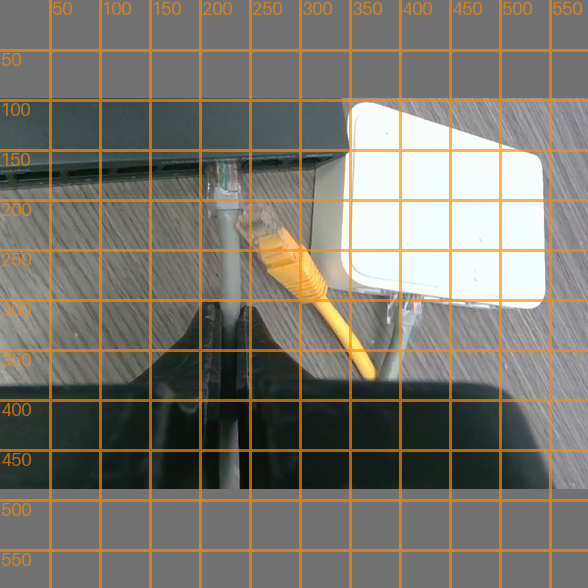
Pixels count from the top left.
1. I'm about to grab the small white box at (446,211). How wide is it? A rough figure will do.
7cm
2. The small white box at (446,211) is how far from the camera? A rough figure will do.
16cm
